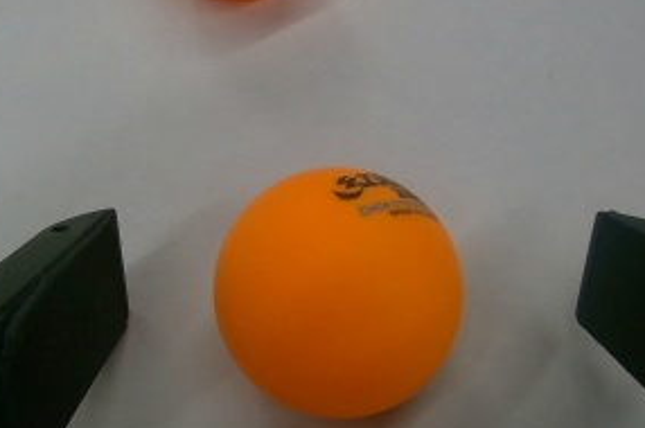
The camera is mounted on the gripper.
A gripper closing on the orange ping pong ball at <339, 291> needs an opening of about 37 mm.
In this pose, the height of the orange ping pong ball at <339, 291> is 38 mm.
